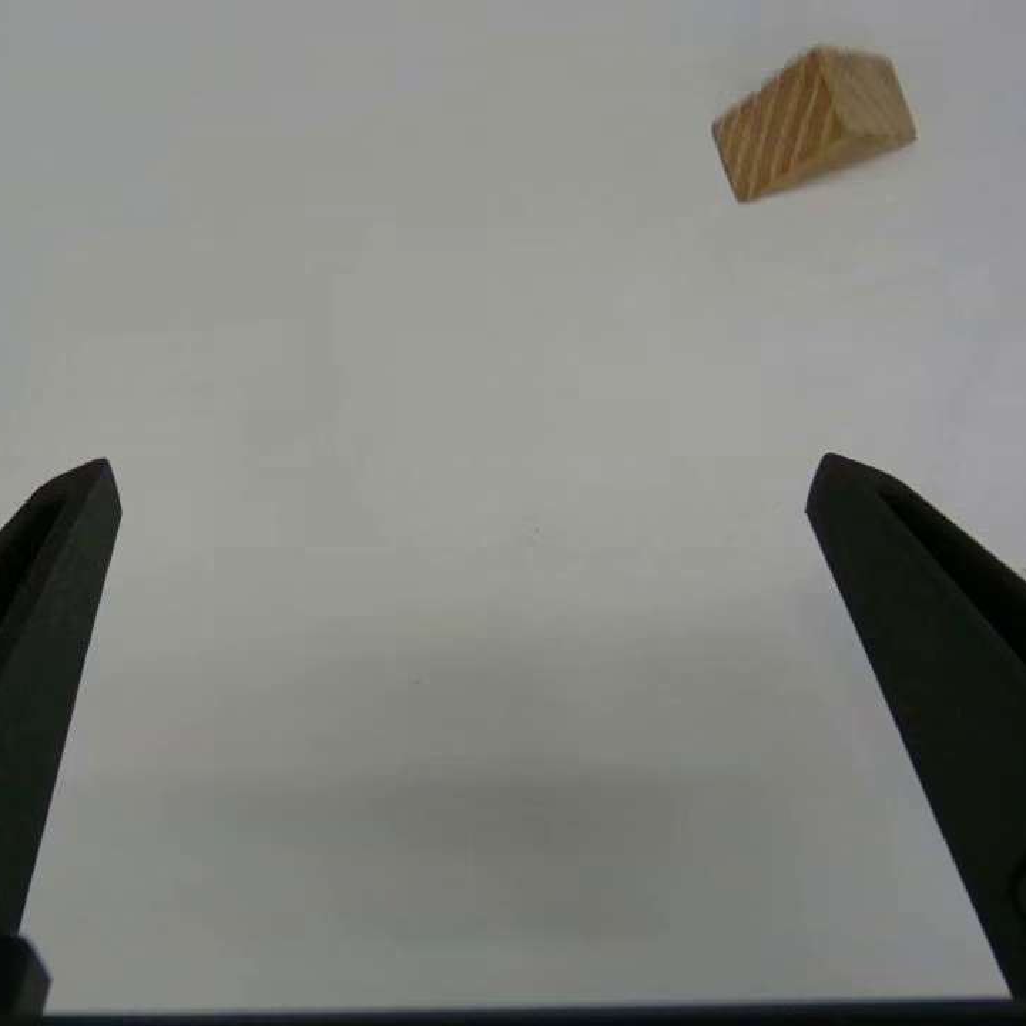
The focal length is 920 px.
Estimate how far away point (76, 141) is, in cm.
31.2
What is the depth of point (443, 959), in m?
0.27
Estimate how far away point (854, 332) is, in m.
0.25
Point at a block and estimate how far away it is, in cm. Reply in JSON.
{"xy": [824, 118], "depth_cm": 23.2}
